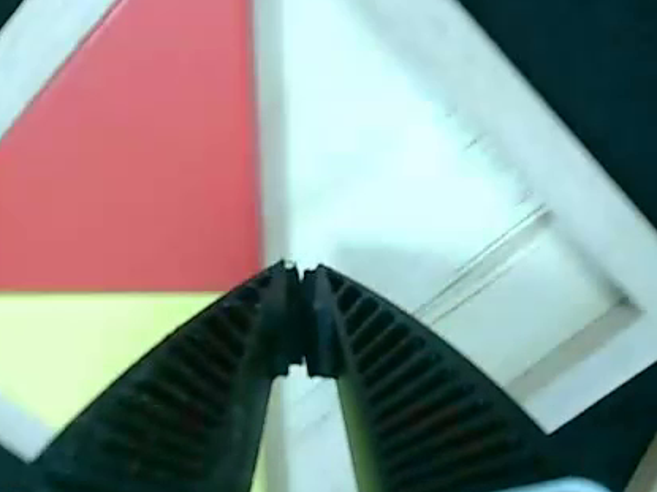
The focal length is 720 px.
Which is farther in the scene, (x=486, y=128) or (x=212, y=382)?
(x=486, y=128)

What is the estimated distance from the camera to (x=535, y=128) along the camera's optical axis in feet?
0.40

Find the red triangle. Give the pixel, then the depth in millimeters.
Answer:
(119,170), 125 millimeters

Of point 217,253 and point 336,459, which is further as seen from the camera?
point 336,459

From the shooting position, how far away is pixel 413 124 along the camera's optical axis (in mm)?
122

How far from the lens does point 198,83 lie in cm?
11.7

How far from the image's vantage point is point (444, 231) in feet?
0.43

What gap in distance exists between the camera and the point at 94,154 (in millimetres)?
124

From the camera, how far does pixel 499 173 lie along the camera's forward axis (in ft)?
0.41

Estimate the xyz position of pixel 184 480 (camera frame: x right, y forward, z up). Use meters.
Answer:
(-0.017, 0.088, -0.027)

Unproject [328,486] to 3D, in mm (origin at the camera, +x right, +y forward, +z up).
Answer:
(0, 160, -52)

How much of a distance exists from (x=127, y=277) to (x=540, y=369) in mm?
82

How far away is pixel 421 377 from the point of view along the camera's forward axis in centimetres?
10.0

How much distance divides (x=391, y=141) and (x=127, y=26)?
4.7 centimetres

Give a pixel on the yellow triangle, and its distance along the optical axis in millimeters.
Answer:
(24, 353), 145 millimeters

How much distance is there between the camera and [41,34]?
0.12 meters

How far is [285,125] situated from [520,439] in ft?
0.21
